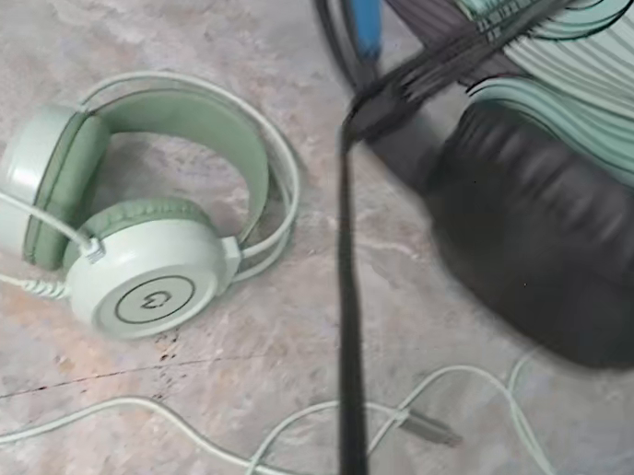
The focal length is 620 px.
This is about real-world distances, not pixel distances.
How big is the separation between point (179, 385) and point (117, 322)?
0.06 meters

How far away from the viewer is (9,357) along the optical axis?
0.42 m

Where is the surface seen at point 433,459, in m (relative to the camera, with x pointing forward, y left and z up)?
(0.474, -0.091, -0.159)

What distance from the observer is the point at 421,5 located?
0.72 metres

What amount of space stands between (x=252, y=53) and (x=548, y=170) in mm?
499

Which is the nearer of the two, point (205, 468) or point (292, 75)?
point (205, 468)

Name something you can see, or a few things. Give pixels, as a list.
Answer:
- single black cable (346,306)

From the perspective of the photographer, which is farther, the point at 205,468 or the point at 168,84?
the point at 168,84

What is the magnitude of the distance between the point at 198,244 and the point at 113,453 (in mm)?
139

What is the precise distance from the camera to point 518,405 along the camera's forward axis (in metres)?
0.52

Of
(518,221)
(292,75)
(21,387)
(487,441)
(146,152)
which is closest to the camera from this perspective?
(518,221)

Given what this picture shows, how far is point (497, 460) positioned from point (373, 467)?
0.11 meters

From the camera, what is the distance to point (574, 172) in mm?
165

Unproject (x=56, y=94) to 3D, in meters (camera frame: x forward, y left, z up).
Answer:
(0.530, 0.214, 0.113)

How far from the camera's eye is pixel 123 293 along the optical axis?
0.39 m

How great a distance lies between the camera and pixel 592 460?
1.699 ft

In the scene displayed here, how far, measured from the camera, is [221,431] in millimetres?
438

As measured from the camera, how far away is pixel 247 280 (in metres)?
0.50
